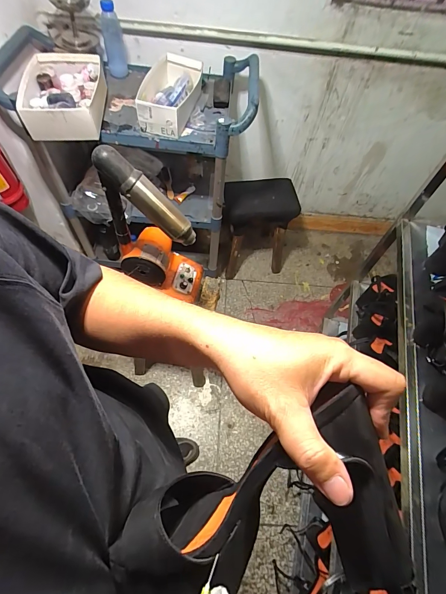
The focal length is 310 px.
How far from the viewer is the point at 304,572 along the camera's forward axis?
3.211ft

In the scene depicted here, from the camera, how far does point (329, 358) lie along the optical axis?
21.9 centimetres

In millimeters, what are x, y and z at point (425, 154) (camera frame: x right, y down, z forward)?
(999, -700, 1526)

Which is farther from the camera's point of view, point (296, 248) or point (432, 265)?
point (296, 248)

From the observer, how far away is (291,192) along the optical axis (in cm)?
144.1

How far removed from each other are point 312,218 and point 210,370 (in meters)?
1.12

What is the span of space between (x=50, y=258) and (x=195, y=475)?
0.24m

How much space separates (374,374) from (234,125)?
914mm

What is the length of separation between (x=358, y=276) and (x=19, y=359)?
1.22 metres

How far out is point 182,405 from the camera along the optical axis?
4.508 ft

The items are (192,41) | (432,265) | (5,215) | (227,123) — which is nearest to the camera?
(5,215)

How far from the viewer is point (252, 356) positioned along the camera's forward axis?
22.9 centimetres

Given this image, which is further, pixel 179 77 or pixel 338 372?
pixel 179 77

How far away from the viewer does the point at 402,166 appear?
62.46 inches

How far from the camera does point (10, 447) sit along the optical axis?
0.19 meters

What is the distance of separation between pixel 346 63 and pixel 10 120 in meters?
1.24

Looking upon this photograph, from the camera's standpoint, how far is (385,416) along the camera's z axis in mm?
215

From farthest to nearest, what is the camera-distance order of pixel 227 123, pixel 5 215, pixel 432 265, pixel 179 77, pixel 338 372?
pixel 179 77
pixel 227 123
pixel 432 265
pixel 5 215
pixel 338 372

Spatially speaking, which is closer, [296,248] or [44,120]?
[44,120]

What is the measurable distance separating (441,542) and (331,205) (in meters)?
1.62

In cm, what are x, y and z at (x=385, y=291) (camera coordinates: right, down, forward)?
(56.1, -2.1, 107.3)

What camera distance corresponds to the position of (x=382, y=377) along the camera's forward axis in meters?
0.21

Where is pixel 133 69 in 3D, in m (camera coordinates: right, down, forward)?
(-0.322, -0.823, 1.127)
